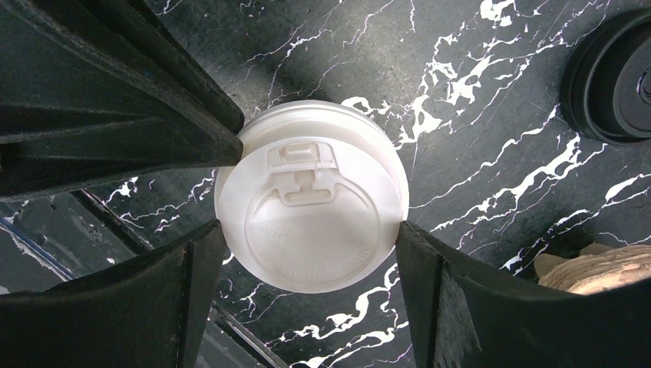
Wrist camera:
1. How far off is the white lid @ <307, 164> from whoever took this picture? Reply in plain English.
It's roughly 12.6 cm from the lens.
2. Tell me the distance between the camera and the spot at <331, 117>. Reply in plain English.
Looks like 12.9 cm.
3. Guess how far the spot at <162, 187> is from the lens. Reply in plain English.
The camera is 26.3 cm from the spot at <162, 187>.
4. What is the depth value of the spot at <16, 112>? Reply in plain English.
Its depth is about 8.8 cm.
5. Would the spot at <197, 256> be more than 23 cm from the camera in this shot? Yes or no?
no
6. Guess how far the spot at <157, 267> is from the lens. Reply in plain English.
Looks like 8.9 cm.
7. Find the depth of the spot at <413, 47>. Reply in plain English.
That's 22.6 cm.
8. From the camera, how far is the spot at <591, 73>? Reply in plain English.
Somewhere near 21.5 cm.
